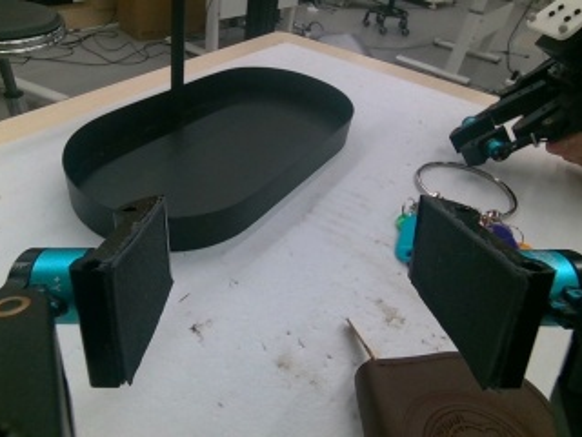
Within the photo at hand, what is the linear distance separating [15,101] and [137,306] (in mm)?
1214

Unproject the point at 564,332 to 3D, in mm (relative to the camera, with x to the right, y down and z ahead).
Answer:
(169, 71, 259)

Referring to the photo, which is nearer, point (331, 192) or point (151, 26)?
point (331, 192)

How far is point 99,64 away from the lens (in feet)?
6.45

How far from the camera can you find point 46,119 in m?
0.37

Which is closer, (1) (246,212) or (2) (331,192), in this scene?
(1) (246,212)

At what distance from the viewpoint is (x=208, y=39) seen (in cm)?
216.4

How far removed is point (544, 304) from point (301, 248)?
8.10 inches

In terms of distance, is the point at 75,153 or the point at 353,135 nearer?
the point at 75,153

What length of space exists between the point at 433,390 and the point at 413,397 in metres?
0.01

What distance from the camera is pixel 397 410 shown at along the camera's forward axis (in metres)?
0.17

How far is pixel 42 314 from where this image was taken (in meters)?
0.06

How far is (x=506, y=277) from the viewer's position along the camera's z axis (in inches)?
3.01

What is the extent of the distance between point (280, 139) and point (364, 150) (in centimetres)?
8.3

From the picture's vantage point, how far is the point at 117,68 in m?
1.97

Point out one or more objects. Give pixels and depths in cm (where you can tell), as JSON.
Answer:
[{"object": "pouch", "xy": [451, 397], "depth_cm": 18.2}, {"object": "ring", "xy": [466, 182]}, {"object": "tray wall", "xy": [235, 210], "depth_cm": 25.7}]

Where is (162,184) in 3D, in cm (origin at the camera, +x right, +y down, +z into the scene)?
(-10.1, -2.7, 30.3)

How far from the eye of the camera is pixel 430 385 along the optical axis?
0.18 meters
